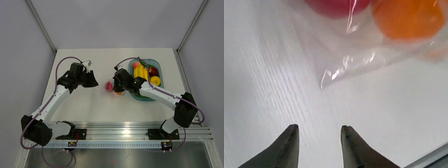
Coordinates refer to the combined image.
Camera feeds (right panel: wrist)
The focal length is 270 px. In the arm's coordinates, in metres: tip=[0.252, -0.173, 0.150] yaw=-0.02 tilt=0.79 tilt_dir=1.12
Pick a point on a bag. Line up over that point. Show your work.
Bag: at (365, 54)
Spot straight below the gripper: (270, 95)
Gap right in the picture ≈ 0.113 m
Gap up in the picture ≈ 0.043 m
Picture right, in the arm's axes = (cos(yaw), sin(yaw)) = (cos(-0.02), sin(-0.02)) = (1.000, -0.020)
Picture up, in the arm's axes = (-sin(yaw), cos(yaw)) = (0.020, 1.000)
Move = gap right · picture right + gap up · picture up = 0.113 · (1.000, -0.020) + 0.043 · (0.020, 1.000) = (0.114, 0.041) m
Target = tip + move = (0.252, -0.173) + (0.114, 0.041) = (0.366, -0.132) m
Length of the move = √(0.114² + 0.041²) = 0.121 m
Lined up already (within 0.02 m)? 0.121 ≥ 0.02, so no
